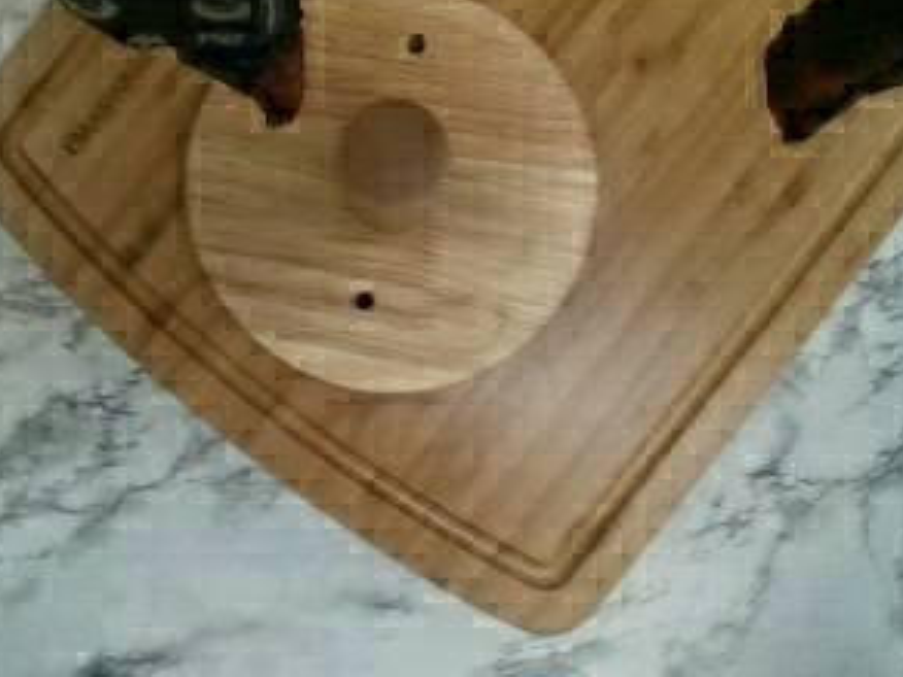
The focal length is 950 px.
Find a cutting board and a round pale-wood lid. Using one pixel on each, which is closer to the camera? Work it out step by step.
Cutting board: pixel (511, 477), depth ≈ 35.0 cm
Round pale-wood lid: pixel (412, 190), depth ≈ 26.2 cm
Compare the depths: 26.2 < 35.0
Answer: round pale-wood lid
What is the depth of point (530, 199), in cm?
32.8
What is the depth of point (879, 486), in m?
0.368
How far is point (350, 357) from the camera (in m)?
0.328
